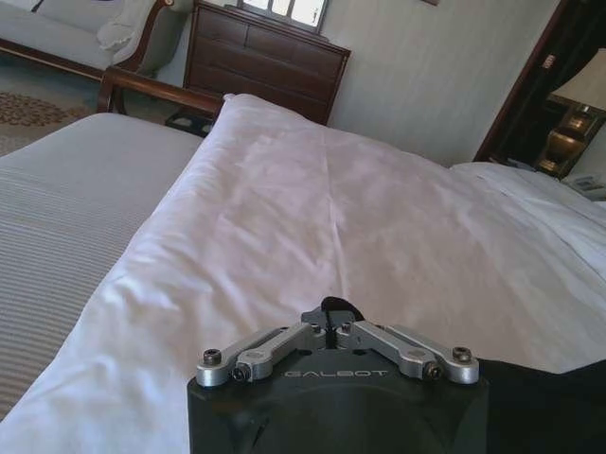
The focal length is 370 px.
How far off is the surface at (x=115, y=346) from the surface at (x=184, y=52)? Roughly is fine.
3139 mm.
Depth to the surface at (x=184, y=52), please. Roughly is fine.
2980 mm.
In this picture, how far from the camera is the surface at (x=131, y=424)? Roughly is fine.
302 mm.
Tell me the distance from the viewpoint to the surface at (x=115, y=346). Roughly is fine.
361 mm.
